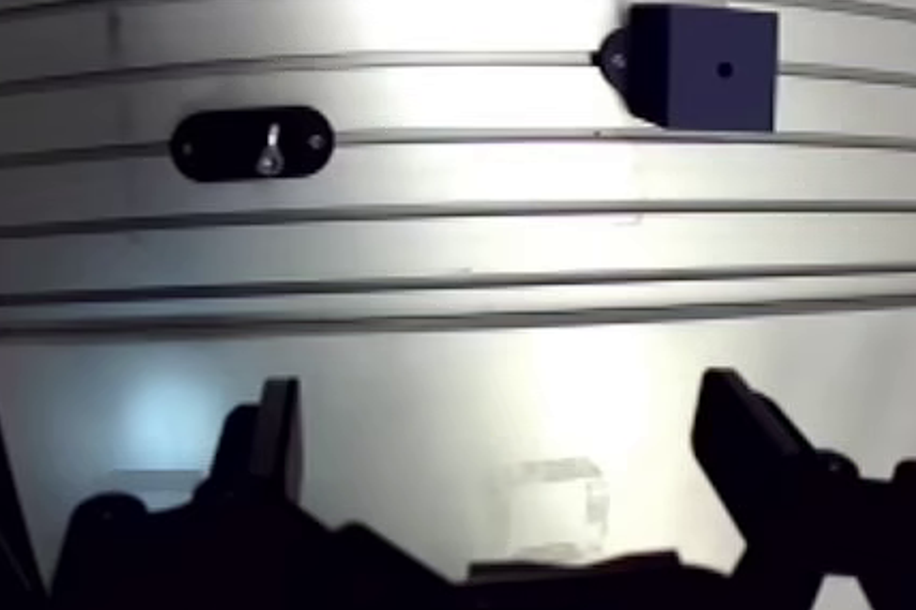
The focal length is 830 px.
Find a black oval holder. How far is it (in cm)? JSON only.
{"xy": [253, 146], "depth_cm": 50.5}
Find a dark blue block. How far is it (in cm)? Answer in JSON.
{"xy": [705, 67], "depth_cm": 43.6}
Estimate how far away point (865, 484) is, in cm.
12.2
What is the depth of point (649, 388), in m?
0.57
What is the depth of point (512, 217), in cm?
54.0
